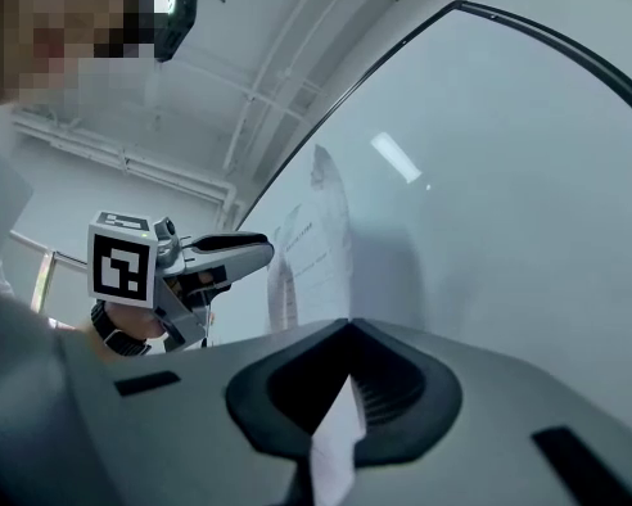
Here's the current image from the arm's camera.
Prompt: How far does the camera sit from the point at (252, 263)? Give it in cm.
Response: 22.0 cm

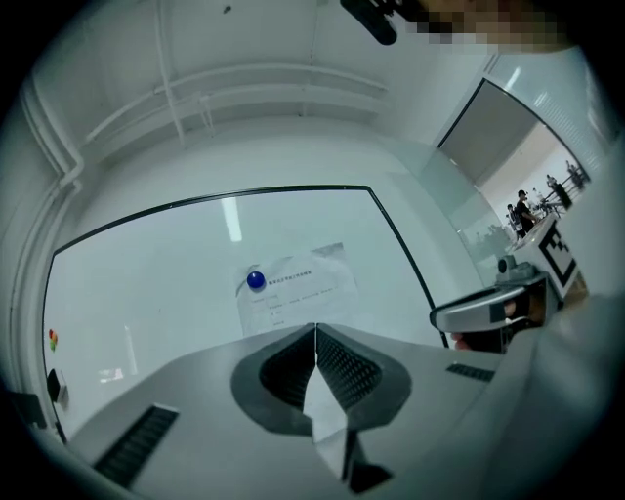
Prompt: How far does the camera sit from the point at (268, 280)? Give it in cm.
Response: 24.5 cm

